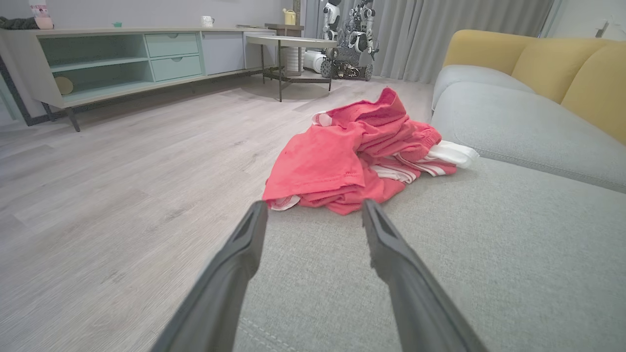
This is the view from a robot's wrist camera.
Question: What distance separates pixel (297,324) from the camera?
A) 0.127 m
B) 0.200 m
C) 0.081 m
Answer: B

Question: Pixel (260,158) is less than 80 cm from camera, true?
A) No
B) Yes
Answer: A

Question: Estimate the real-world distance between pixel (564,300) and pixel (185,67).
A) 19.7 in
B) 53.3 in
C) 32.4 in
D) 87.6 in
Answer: D

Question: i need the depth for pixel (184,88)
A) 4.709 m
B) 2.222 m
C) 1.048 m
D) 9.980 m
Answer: B

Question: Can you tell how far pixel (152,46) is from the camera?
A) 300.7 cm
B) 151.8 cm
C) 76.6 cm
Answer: B

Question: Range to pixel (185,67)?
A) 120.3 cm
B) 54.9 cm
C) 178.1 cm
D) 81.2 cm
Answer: C

